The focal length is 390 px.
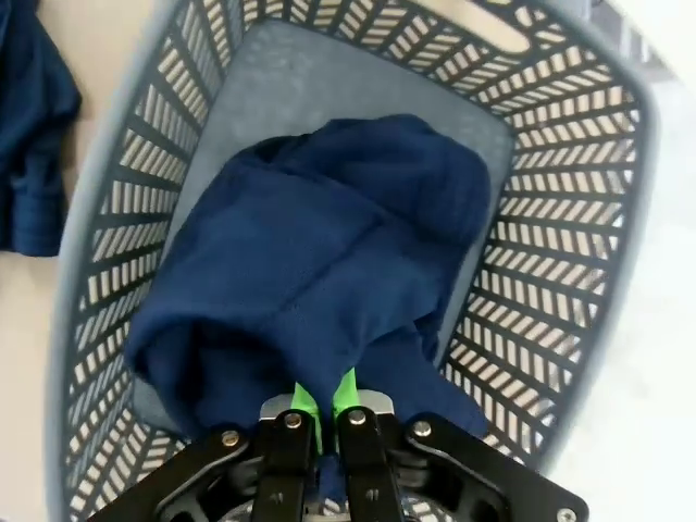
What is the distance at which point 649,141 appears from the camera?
0.494 ft

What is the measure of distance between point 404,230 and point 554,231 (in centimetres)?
9.2

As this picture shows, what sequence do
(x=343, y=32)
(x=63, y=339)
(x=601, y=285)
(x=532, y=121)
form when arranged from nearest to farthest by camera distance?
(x=63, y=339) → (x=601, y=285) → (x=343, y=32) → (x=532, y=121)

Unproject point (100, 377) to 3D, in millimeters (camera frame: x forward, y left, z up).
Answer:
(152, 113, -49)

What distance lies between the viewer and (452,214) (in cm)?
20.4

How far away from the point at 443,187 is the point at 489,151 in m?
0.087

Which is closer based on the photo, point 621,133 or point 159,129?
point 159,129

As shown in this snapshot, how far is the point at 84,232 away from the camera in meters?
0.103

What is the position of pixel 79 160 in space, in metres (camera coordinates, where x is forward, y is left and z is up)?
(0.202, 0.168, 0.069)

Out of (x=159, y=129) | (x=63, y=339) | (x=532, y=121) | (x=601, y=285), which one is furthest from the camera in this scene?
(x=532, y=121)

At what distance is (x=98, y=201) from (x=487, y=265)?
23.2 centimetres

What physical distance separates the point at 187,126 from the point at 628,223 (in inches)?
8.74

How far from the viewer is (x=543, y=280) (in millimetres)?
207

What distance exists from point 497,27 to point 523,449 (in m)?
0.216

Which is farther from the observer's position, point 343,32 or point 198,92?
point 343,32

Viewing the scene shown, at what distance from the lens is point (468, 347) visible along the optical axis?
0.252 m

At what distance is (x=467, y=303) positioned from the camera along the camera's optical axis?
269mm

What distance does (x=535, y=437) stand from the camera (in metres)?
0.173

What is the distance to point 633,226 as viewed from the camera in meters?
0.155

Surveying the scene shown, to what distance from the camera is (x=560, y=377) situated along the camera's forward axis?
6.80 inches

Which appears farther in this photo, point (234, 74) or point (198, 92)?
point (234, 74)

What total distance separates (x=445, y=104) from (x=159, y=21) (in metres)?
0.196

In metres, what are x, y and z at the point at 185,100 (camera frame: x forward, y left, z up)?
(0.157, 0.073, 0.077)
